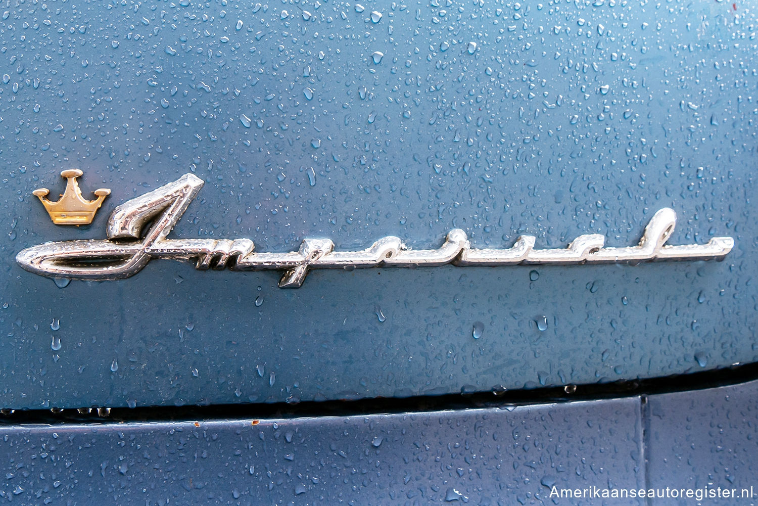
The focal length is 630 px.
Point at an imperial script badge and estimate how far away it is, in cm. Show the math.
Pixel: (313, 254)
Endpoints: (27, 248), (727, 248)
Size in pixels = 727 − 27 = 700 px
Real size ≈ 27.2 cm
Depth = focal length × real size ÷ size in pixels = 630 × 27.2 ÷ 700 = 24.5 cm
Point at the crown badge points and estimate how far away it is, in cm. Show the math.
Pixel: (72, 201)
Endpoints: (32, 192), (104, 199)
Size in pixels = √((104 − 32)² + (199 − 192)²) = 72 px
Real size ≈ 2.7 cm
Depth = focal length × real size ÷ size in pixels = 630 × 2.7 ÷ 72 = 23.6 cm
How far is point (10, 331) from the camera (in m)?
0.248
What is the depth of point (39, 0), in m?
0.246
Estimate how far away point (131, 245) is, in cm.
24.1
